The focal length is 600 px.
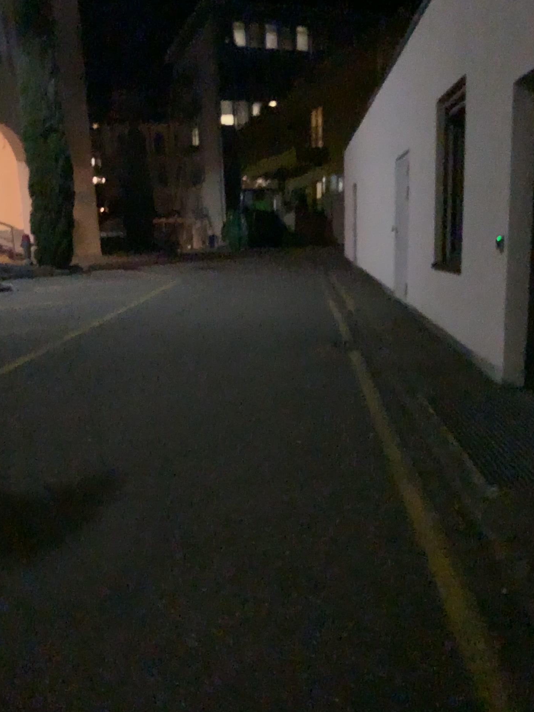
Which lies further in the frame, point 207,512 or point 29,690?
point 207,512

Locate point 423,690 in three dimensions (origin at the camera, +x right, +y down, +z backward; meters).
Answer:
(0.46, 0.99, -1.80)

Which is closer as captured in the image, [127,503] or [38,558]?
[38,558]

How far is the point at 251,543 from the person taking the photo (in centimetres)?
260

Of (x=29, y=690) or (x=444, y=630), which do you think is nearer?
(x=29, y=690)

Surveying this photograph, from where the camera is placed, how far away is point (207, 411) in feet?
14.1

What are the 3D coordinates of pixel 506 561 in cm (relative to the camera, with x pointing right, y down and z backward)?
(95, 81, -240)

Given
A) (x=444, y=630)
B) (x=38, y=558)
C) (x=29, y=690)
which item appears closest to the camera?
(x=29, y=690)

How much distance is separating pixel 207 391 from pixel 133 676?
9.74ft

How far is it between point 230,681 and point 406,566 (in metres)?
0.90

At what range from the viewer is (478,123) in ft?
15.2

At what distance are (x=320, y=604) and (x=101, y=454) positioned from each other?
184 centimetres

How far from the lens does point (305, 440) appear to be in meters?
3.74

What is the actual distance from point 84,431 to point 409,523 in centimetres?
222

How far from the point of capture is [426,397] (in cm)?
440

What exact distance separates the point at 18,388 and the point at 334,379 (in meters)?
2.54

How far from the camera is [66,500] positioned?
2999mm

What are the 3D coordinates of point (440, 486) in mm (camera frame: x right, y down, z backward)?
(899, 674, -3124)

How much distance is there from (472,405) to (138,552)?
8.43ft

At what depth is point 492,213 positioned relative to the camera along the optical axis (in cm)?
444

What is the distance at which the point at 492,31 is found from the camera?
4338 millimetres

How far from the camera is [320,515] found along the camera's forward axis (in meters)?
2.85

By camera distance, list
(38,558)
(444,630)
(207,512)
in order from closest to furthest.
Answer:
(444,630) → (38,558) → (207,512)
